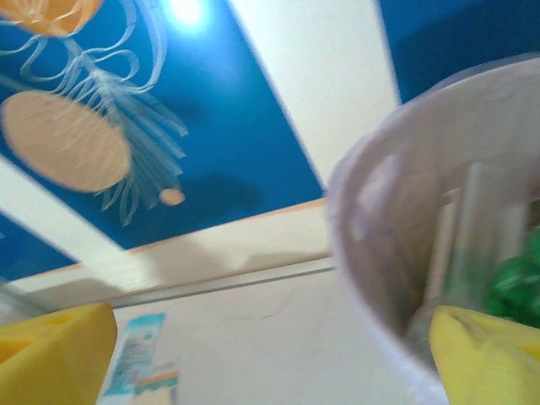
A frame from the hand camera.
Question: What depth would a depth sensor at the camera report for the spot at [152, 130]? A rough figure will do.
Answer: About 43 cm.

Question: Ranking the spot at [359, 333] and the spot at [478, 36] by distance from the camera, which comes out farther?
Answer: It's the spot at [359, 333].

Question: Is the spot at [236, 260] nearer to the camera than the spot at [386, 101], or the other way round?
Answer: The spot at [386, 101] is in front.

